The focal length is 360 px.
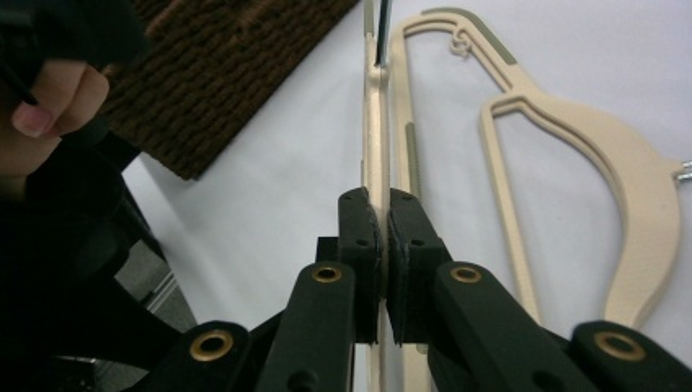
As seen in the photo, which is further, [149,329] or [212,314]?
[149,329]

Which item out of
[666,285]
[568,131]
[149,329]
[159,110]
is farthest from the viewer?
[149,329]

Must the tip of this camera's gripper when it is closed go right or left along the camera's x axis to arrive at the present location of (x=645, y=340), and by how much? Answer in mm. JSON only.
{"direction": "right", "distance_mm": 39}

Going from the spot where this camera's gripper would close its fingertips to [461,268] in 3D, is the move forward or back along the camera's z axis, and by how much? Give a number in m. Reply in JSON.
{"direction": "back", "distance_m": 0.037}

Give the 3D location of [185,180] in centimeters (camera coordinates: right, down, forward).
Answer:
(-16.2, -1.7, 36.0)

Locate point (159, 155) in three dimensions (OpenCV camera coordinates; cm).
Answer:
(-17.6, -3.9, 33.4)

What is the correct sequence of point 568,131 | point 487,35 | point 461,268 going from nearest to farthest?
1. point 461,268
2. point 568,131
3. point 487,35

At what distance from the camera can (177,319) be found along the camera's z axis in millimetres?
1176

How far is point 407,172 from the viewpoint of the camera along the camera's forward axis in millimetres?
233

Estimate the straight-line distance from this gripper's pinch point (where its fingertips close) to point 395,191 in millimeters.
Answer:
18

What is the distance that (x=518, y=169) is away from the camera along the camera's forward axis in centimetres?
20.1

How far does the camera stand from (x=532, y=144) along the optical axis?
0.669ft

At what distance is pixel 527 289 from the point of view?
6.43 inches

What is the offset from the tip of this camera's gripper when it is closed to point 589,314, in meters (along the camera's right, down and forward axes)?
(0.096, 0.042, 0.038)

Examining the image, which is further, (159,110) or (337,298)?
(159,110)

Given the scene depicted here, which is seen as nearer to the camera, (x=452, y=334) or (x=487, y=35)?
(x=452, y=334)

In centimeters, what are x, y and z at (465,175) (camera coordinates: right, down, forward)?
(7.4, -1.3, 21.6)

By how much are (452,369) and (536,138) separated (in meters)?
0.177

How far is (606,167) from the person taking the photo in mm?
176

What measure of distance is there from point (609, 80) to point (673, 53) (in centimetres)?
3.0

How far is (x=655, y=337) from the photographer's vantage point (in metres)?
0.137

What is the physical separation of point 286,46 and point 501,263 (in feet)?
0.988

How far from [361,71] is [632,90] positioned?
203 mm

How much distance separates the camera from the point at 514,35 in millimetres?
255

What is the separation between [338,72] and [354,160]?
0.119m

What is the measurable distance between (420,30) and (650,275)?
25.0 cm

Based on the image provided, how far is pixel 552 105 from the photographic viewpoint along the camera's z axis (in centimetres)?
20.6
